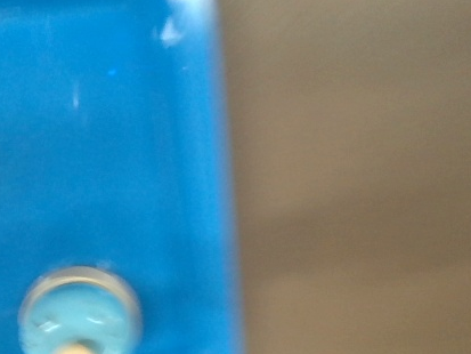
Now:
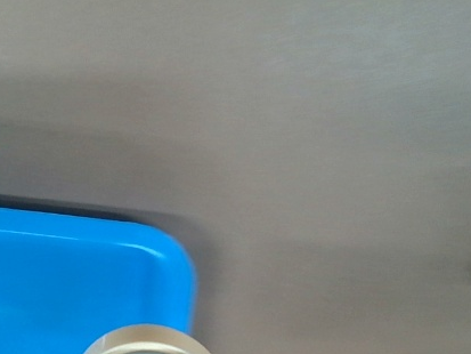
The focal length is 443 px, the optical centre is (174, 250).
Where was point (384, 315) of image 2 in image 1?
[448, 38]
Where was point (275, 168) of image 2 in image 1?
out of view
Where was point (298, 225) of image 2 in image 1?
out of view
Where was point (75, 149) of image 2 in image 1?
out of view
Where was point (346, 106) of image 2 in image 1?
out of view
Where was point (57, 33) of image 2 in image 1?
out of view
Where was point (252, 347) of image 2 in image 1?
[290, 131]
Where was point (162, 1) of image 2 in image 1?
out of view
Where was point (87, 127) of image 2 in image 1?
out of view
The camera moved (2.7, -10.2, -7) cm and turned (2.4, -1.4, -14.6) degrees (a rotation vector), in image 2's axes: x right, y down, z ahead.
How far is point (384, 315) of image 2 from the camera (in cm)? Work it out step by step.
Same point in image 1: (448, 38)
Lens distortion: small
With the camera's turn undone = (448, 38) rotated by (-2.4, 1.4, 14.6) degrees = (501, 134)
Parallax in y = 134 - 315 = -181 px
Pixels from centre = 134 - 250 = -116 px
Depth = (focal length × move down - pixels from centre × move ahead) / parallax = (443 × (-10.2) - (-116) × (-7)) / (-181) = (-4518.6 - 812) / (-181) = -5330.6 / (-181) = 29.5 cm
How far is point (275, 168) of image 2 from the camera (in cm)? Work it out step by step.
Same point in image 1: out of view, so can't triangulate
Depth by eye ≈ 25.9 cm
